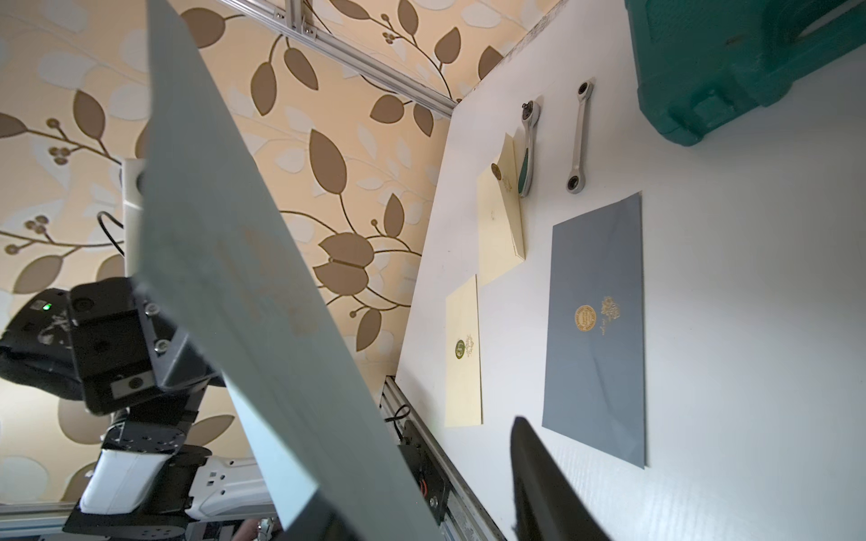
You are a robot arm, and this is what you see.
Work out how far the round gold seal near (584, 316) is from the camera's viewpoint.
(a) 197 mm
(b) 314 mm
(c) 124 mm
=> (b) 314 mm
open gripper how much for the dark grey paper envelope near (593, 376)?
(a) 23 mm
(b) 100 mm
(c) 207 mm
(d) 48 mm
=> (b) 100 mm
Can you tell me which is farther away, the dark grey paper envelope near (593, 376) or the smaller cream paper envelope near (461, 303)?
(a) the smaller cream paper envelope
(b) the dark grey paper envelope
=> (a) the smaller cream paper envelope
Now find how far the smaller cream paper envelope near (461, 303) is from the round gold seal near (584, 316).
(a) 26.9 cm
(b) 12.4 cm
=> (a) 26.9 cm
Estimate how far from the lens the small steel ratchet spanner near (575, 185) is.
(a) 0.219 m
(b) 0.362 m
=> (b) 0.362 m
